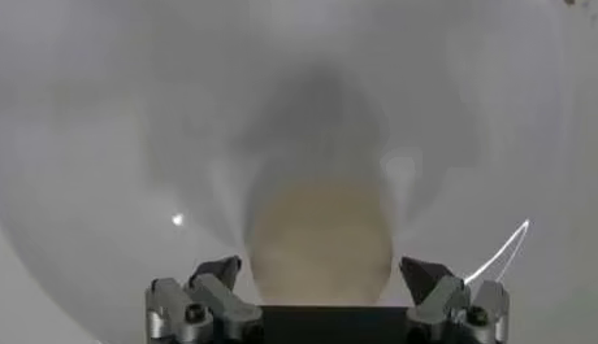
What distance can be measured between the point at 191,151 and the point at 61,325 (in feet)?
0.40

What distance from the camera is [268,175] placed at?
9.69 inches

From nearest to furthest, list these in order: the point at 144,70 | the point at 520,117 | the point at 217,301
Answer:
the point at 217,301 < the point at 144,70 < the point at 520,117

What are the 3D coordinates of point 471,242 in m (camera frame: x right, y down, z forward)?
(0.109, 0.044, 0.268)

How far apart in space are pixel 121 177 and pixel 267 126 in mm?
85

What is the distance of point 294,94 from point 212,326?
141mm

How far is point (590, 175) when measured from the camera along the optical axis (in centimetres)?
28.3

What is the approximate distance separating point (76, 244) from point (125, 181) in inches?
1.72

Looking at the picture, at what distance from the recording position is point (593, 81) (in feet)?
0.91

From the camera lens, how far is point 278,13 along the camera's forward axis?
0.24m

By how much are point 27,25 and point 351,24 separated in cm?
17.0

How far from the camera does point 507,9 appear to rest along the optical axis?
0.25 metres

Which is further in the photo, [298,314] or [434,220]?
[434,220]

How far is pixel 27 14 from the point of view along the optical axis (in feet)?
0.69

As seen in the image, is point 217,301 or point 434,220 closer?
point 217,301

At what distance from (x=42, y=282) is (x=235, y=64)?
0.523 feet

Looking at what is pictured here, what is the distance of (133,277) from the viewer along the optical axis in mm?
239

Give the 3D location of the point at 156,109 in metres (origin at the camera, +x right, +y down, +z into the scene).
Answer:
(-0.078, -0.034, 0.234)

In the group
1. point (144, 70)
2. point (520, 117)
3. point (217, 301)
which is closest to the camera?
point (217, 301)

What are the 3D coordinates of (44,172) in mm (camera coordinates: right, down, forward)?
(-134, 0, 224)

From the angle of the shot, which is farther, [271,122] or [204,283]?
[271,122]

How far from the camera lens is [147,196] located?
0.24 metres

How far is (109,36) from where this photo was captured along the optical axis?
0.736 feet
